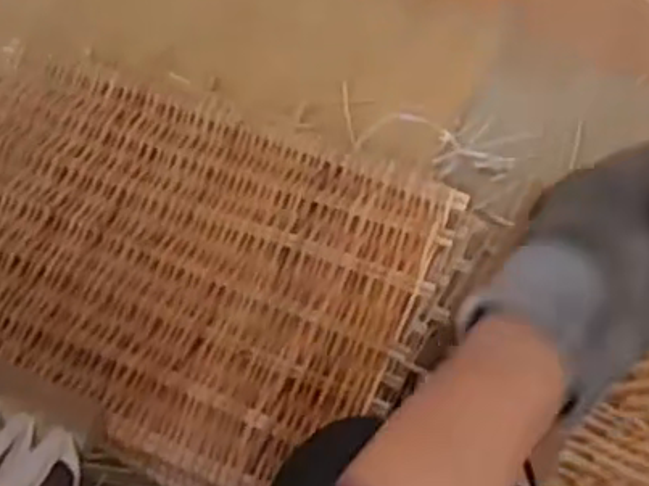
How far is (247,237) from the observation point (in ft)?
2.808

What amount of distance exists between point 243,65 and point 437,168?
275 millimetres

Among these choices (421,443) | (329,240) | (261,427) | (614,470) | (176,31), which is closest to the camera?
(421,443)

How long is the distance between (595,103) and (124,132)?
0.502 metres

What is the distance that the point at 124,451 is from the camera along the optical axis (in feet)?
2.568

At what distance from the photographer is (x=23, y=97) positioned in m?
0.939

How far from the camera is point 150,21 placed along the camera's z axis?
1.105m

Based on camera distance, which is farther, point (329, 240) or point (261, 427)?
point (329, 240)

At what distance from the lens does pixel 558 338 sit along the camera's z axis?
0.326 meters

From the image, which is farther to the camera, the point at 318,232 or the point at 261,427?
the point at 318,232

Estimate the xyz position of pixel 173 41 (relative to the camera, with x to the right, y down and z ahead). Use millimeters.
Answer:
(-179, -239, 1101)

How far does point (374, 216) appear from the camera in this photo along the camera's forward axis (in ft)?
2.846

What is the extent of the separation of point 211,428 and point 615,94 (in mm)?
576

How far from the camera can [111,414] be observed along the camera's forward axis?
0.777 metres

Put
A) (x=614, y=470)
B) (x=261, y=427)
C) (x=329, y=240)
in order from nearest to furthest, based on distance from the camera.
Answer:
(x=614, y=470) → (x=261, y=427) → (x=329, y=240)

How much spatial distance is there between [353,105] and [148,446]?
0.443m

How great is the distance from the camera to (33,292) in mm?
835

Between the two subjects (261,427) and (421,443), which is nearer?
(421,443)

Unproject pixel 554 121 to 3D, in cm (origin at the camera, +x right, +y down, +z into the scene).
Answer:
(24.5, -13.0, 101.3)

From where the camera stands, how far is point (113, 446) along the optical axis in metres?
0.789

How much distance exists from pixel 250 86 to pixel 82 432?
630mm

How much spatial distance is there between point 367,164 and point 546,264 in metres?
0.573

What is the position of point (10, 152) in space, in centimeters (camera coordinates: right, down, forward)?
(-30.7, -8.9, 90.5)
